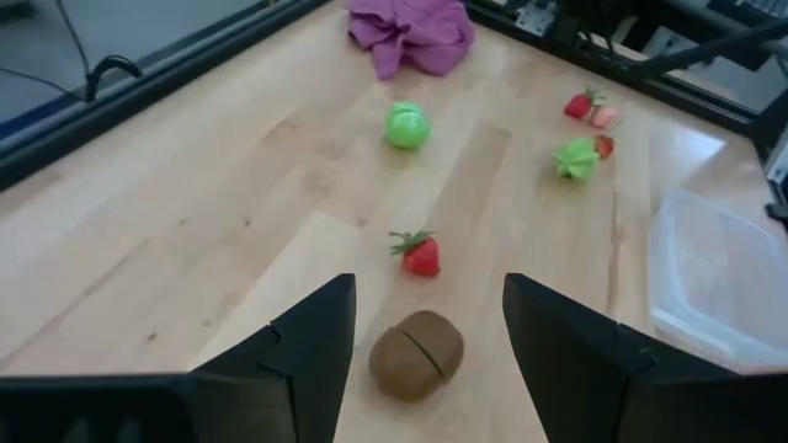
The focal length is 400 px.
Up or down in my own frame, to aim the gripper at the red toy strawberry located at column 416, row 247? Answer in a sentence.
For pointing at the red toy strawberry located at column 416, row 247, the required vertical shift in gripper coordinates is down.

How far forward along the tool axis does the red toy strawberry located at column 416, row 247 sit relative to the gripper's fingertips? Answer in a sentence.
Only counting the approach direction, the red toy strawberry located at column 416, row 247 is forward of the fingertip plane by 8.5 inches.

